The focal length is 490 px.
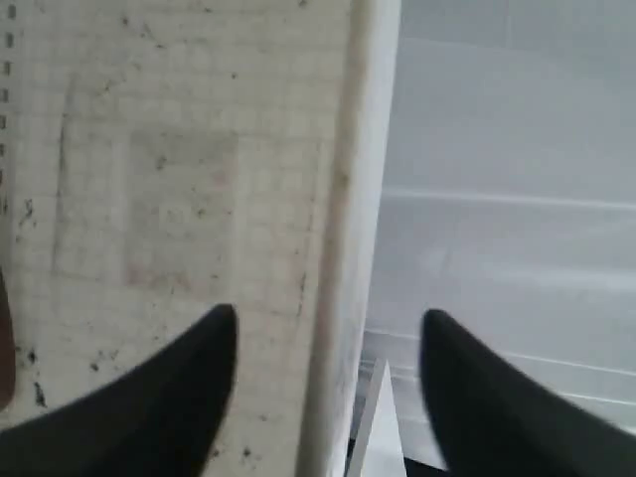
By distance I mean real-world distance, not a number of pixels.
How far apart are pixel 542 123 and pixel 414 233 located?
0.265 m

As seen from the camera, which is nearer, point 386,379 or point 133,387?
point 133,387

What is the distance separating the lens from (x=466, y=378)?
8.9cm

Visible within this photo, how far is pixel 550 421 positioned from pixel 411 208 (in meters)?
0.743

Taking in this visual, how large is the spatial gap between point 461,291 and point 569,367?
0.949ft

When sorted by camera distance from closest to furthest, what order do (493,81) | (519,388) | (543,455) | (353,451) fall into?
(543,455), (519,388), (493,81), (353,451)

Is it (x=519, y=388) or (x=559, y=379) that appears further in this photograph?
(x=559, y=379)

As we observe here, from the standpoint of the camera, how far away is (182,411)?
79mm

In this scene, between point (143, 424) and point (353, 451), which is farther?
point (353, 451)

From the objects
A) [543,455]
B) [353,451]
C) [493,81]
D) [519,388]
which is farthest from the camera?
[353,451]

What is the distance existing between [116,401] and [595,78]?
0.692 meters

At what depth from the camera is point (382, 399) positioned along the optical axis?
3.101ft

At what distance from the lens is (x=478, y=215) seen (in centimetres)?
78.2

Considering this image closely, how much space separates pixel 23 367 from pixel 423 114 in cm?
61.4

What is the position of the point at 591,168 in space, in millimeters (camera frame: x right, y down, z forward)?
(384, -70, 690)

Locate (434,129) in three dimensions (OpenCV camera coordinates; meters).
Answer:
(0.170, -0.129, 0.709)

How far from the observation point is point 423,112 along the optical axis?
697mm

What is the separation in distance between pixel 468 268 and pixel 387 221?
17.2 centimetres

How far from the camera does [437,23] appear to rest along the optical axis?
0.622 m

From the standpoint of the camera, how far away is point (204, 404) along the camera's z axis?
0.093 metres

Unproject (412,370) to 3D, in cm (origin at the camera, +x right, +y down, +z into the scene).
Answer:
(21.0, 33.1, 107.5)

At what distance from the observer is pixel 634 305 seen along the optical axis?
0.842 meters

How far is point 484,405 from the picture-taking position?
81 mm
